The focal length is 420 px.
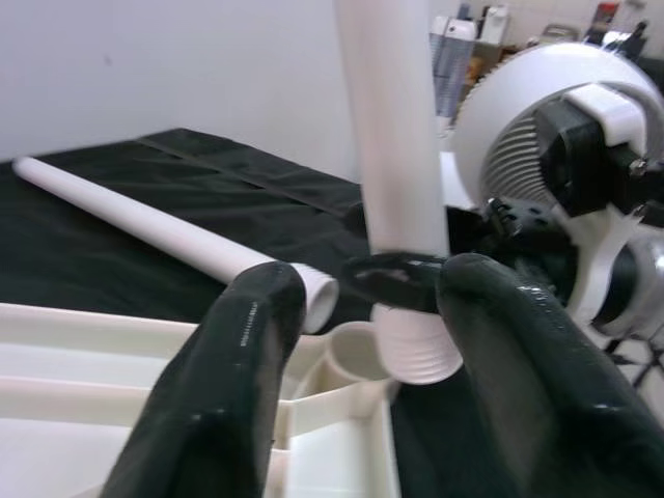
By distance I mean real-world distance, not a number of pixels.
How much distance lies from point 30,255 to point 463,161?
516mm

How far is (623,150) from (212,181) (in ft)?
1.50

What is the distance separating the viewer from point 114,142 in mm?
540

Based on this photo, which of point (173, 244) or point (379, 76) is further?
point (173, 244)

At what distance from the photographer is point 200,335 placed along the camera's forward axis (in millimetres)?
67

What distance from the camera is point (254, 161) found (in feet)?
2.03

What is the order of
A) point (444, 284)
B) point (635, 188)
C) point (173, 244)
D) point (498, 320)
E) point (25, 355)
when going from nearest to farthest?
point (498, 320) → point (444, 284) → point (635, 188) → point (25, 355) → point (173, 244)

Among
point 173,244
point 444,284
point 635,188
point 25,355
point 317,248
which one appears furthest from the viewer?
point 317,248

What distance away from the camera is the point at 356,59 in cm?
15.9

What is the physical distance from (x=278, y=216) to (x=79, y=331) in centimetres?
25.7

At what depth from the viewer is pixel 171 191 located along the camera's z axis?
0.48 meters

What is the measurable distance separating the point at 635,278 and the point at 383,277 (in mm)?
125

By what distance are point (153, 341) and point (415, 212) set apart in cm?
17.6

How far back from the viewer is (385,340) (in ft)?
0.69

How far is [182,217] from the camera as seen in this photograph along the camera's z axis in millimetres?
428

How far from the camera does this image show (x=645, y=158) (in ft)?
0.50

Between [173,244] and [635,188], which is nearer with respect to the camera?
[635,188]

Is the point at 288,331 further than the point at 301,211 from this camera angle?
No

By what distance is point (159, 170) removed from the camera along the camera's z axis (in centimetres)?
51.9

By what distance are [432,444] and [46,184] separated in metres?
0.41

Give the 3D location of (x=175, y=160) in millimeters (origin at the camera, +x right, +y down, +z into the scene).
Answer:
(-205, -125, 560)

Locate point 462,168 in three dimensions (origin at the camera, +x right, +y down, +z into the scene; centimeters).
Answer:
(19.1, -12.0, 58.9)

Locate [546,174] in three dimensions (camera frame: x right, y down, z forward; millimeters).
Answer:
(96, -35, 181)
